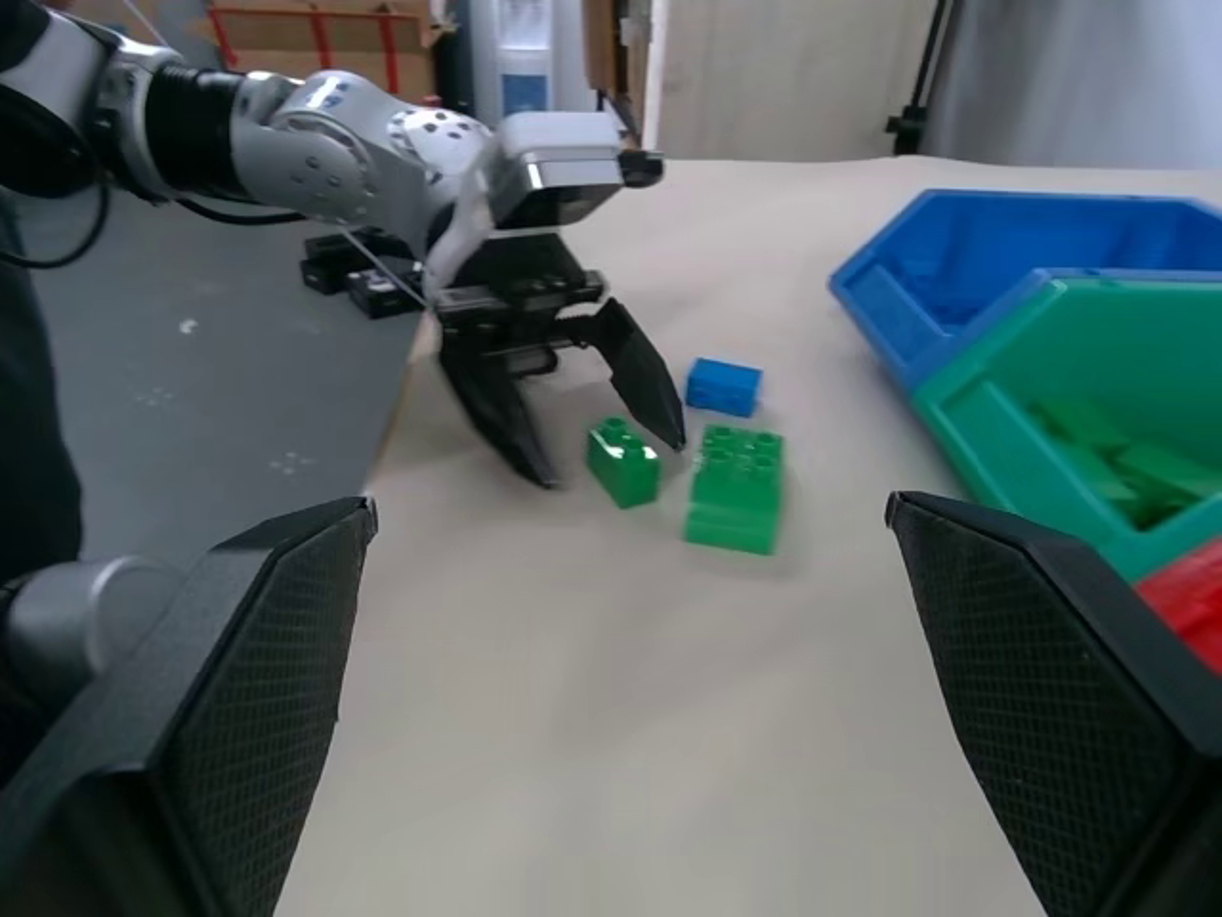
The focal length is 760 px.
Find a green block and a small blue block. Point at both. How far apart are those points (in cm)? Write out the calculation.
Green block: at (625, 467), depth ≈ 27.1 cm
Small blue block: at (718, 386), depth ≈ 32.5 cm
Difference across the image ≈ 5.4 cm
Depth difference = 32.5 − 27.1 = 5.4 cm
Total distance = √(difference across the image² + depth difference²) = √(5.4² + 5.4²) = 7.6 cm
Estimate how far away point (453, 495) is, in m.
0.276
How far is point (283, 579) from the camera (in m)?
0.072
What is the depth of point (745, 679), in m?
0.214
